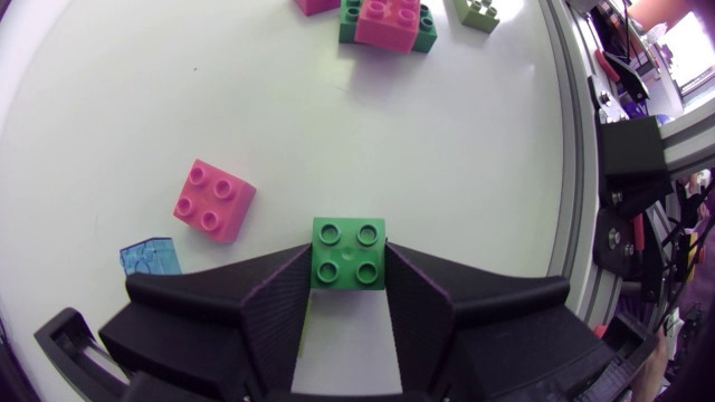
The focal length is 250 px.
From the viewpoint, the surface at (556, 142) is farther than the surface at (168, 236) by approximately 3.4 cm.
distance from the translucent blue brick at pixel (151, 256) to the large red brick at pixel (388, 22) is roughly 17.0 cm
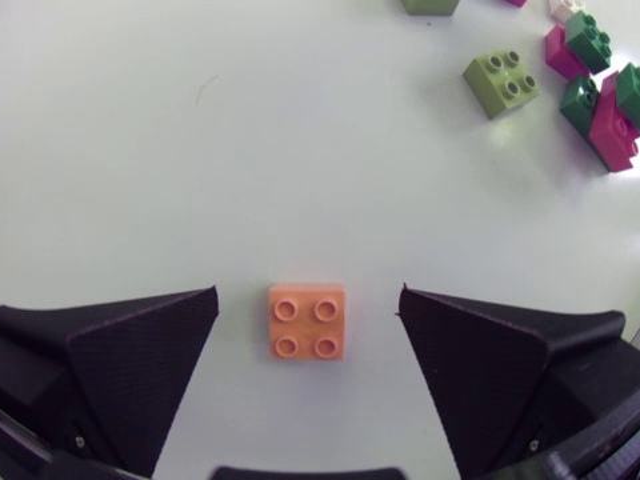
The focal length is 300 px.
distance from the surface at (164, 31) to the surface at (446, 58) is roughly 17.5 cm
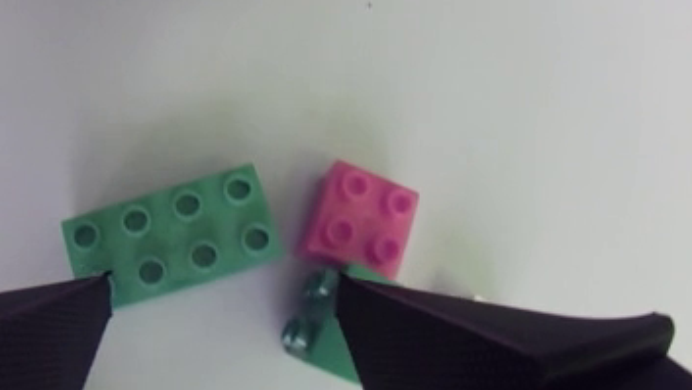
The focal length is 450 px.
distance from the small red brick at pixel (363, 218) to the small dark green brick at pixel (320, 330) is roughly 4.0 cm
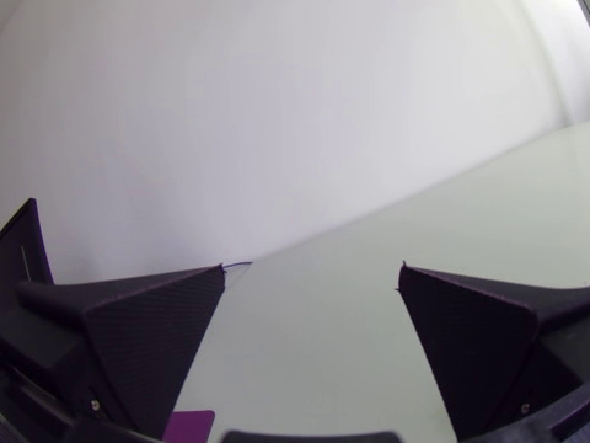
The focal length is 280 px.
distance from the surface at (289, 319) to the surface at (538, 131) is roughly 98.3 cm
